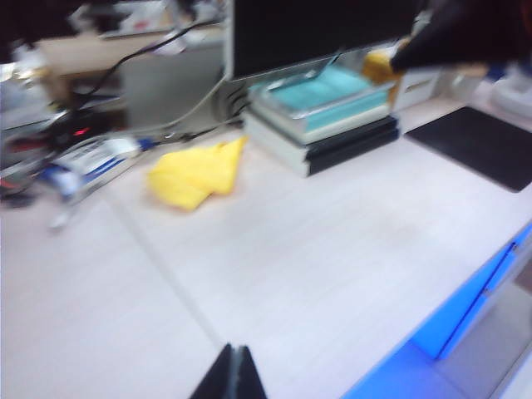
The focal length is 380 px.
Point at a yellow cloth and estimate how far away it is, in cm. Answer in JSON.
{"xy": [185, 176], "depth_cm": 63.0}
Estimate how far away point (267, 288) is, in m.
0.51
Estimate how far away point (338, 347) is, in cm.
44.8
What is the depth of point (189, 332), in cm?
45.0
